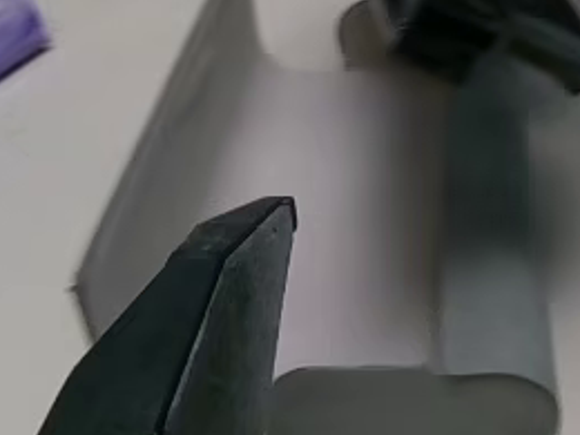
* **closest to lens, the surface at [242, 43] or the surface at [177, 335]:** the surface at [177, 335]
* **direct distance the surface at [237, 88]–the surface at [208, 351]:** 18 cm
* **depth to the surface at [199, 389]:** 9 cm
